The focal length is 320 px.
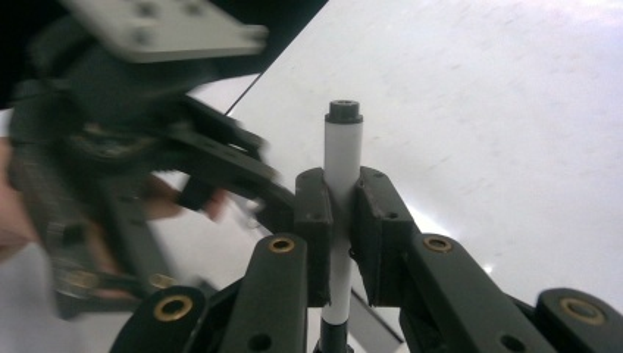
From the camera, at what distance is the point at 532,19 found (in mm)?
253

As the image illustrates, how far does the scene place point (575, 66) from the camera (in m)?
0.226

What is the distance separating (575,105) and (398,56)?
140 millimetres

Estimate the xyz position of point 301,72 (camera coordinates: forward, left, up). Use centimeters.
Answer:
(33.7, 0.9, 10.9)

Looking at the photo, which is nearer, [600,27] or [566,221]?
[566,221]

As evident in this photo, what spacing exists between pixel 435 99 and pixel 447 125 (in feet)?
0.089

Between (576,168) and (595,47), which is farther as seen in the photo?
(595,47)

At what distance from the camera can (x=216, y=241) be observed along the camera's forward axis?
287 millimetres

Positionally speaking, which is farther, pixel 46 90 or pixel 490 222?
pixel 490 222

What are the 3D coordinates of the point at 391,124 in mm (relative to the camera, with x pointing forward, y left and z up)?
(269, -68, 43)

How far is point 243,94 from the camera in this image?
36.8cm

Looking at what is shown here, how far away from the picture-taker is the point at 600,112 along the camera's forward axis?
0.685 ft

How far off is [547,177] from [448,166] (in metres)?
0.060

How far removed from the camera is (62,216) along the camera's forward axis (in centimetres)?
10.0

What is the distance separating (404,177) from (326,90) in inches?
4.78

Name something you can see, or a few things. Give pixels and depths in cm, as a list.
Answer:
- white marker [341, 158]: 9.3 cm

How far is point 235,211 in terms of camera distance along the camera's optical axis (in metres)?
0.319

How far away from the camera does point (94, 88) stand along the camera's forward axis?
0.111 m
